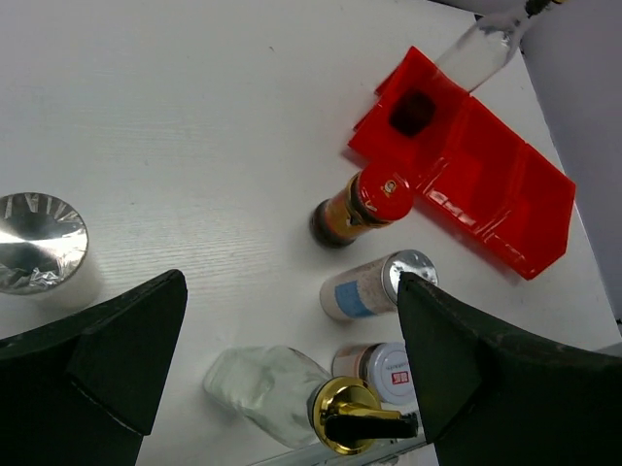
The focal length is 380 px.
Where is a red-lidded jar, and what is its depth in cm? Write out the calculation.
Location: (374, 199)
Endpoints: (345, 188), (375, 228)
Span in the image = sqrt((375 - 345)**2 + (228 - 188)**2) = 50 px
Physical span ~ 5.3 cm
Distance = focal length * physical span / span in the image = 380 * 5.3 / 50 = 40.3 cm
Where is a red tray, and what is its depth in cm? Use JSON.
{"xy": [467, 164], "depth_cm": 64.7}
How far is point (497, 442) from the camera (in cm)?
7.5
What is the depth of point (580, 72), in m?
0.78
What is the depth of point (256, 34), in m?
0.55
